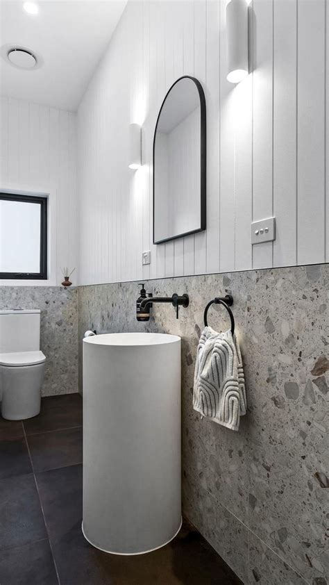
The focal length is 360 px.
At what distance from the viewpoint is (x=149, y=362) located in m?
1.37

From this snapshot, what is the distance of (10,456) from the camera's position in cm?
215

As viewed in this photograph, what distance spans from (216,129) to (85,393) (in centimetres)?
117

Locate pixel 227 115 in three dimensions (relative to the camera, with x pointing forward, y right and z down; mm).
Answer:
(1308, 230, -648)

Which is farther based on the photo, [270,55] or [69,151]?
[69,151]

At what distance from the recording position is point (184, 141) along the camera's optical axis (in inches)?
63.2

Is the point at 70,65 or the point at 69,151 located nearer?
the point at 70,65

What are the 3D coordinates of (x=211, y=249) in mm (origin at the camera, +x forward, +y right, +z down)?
(1405, 185, -171)

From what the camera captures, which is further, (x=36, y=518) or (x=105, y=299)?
(x=105, y=299)

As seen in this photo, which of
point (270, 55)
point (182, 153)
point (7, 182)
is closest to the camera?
point (270, 55)

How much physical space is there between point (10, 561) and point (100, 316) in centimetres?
169

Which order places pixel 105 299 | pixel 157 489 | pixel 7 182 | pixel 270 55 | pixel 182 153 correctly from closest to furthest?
pixel 270 55 → pixel 157 489 → pixel 182 153 → pixel 105 299 → pixel 7 182

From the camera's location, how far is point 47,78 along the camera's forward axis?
9.92 ft

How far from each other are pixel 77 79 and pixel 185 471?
313 cm

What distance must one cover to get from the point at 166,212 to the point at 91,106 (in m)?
1.89

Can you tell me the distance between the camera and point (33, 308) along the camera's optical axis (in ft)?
11.0

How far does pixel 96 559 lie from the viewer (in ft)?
4.34

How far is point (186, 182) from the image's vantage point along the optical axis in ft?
5.23

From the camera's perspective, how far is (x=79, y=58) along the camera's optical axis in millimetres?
2795

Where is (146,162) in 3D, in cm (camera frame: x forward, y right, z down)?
(202, -10, -74)

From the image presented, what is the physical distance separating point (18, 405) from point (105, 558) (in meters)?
1.72

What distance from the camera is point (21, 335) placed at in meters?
3.12

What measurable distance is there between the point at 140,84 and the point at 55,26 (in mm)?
921
